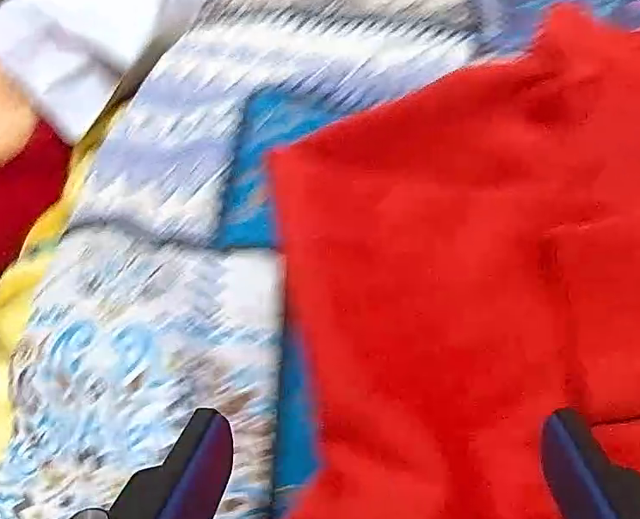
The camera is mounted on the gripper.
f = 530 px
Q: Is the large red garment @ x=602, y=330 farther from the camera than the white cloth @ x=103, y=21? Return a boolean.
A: false
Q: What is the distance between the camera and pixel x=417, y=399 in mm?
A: approximately 208 millimeters
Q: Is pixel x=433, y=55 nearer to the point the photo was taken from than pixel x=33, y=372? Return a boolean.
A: false
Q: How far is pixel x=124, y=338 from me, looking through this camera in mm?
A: approximately 202 millimeters
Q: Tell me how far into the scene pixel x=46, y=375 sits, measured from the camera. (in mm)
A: approximately 189 millimeters
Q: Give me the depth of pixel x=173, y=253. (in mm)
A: approximately 240 millimeters
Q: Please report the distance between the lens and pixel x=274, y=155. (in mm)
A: approximately 275 millimeters
